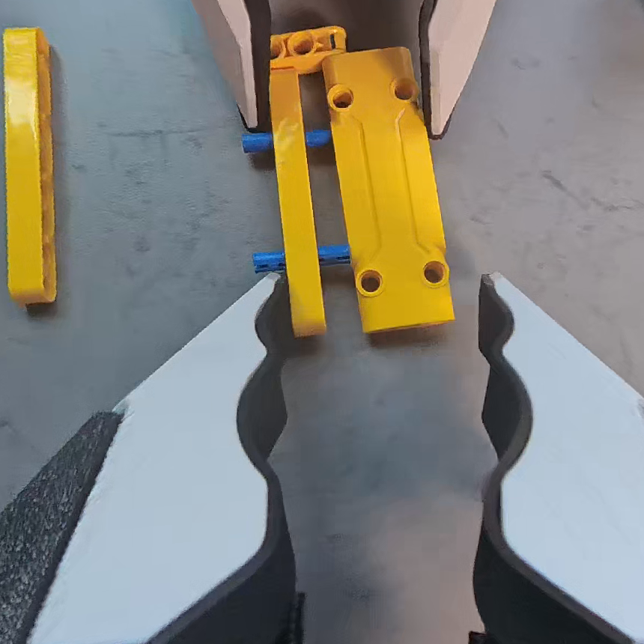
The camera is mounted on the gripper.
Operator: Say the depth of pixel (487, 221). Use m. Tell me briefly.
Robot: Relative to the camera, pixel (487, 221) sits at a depth of 0.16m.
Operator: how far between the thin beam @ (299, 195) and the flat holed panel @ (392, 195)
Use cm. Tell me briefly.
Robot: Straight-line distance, the thin beam @ (299, 195) to the flat holed panel @ (392, 195): 2cm.
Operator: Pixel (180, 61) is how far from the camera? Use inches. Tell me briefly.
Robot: The camera sees pixel (180, 61) at a depth of 7in.
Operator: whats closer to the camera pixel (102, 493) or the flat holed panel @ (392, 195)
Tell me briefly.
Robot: The nearer to the camera, of pixel (102, 493) and the flat holed panel @ (392, 195), is pixel (102, 493).
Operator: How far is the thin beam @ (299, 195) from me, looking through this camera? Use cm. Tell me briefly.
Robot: The distance from the camera to the thin beam @ (299, 195) is 15cm.
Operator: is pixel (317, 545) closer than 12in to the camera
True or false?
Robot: true
